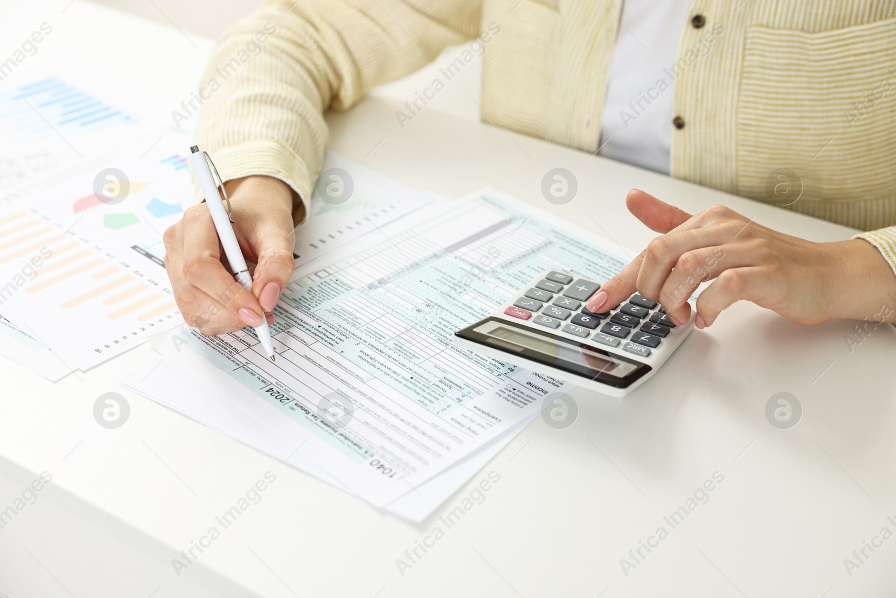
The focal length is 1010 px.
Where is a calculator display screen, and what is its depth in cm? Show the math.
Location: (555, 351)
Endpoints: (461, 330), (645, 373)
Size in the image = √((645 − 461)² + (373 − 330)²) = 189 px
Actual size ≈ 10.4 cm
Depth = focal length × actual size ÷ size in the image = 1010 × 10.4 ÷ 189 = 55.6 cm
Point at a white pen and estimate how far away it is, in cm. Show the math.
Location: (228, 233)
Endpoints: (195, 145), (273, 360)
Size in the image = √((273 − 195)² + (360 − 145)²) = 229 px
Actual size ≈ 13.3 cm
Depth = focal length × actual size ÷ size in the image = 1010 × 13.3 ÷ 229 = 58.7 cm
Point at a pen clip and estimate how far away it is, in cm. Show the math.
Location: (222, 185)
Endpoints: (206, 152), (235, 222)
Size in the image = √((235 − 206)² + (222 − 152)²) = 76 px
Actual size ≈ 4.6 cm
Depth = focal length × actual size ÷ size in the image = 1010 × 4.6 ÷ 76 = 61.1 cm
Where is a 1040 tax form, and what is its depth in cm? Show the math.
Location: (398, 343)
Endpoints: (255, 418), (602, 239)
Size in the image = √((602 − 255)² + (418 − 239)²) = 390 px
Actual size ≈ 22.4 cm
Depth = focal length × actual size ÷ size in the image = 1010 × 22.4 ÷ 390 = 58.0 cm
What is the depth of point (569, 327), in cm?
57.5
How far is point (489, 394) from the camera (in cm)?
55.2
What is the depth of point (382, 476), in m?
0.50
